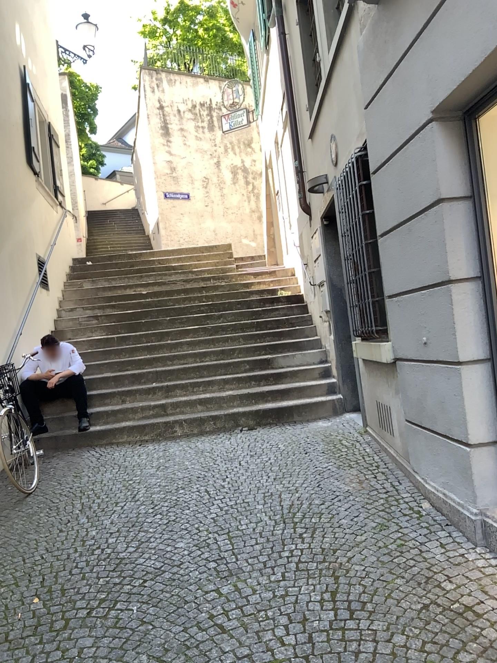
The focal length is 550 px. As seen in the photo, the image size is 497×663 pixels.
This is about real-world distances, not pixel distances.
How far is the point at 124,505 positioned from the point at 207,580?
132 centimetres

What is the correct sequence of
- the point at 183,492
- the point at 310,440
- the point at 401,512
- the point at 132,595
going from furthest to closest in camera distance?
the point at 310,440, the point at 183,492, the point at 401,512, the point at 132,595

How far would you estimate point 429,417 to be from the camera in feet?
10.2

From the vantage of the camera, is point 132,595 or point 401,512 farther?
point 401,512

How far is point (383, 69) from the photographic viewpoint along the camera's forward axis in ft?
10.6

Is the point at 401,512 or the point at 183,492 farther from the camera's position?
the point at 183,492

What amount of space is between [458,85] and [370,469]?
101 inches

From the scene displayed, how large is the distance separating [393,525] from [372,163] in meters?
2.19

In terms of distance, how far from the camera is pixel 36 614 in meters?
2.53

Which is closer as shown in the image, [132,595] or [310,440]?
[132,595]

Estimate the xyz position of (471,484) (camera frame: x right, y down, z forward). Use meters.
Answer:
(1.07, 0.75, 2.68)

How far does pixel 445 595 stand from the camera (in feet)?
7.46

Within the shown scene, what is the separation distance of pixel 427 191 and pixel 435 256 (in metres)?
0.33

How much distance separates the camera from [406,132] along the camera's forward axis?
117 inches

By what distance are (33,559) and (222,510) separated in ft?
3.71

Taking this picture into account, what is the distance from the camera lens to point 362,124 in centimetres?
375

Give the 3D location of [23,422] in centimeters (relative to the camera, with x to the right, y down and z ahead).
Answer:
(-187, 77, 458)

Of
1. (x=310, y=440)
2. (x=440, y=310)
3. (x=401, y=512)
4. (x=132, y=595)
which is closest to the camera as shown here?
(x=132, y=595)

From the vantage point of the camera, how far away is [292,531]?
310cm

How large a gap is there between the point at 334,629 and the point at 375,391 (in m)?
2.35

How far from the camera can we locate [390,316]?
11.6 ft

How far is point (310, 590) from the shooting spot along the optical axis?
2455 mm

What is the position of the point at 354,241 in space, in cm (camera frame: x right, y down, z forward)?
(79, -67, 418)
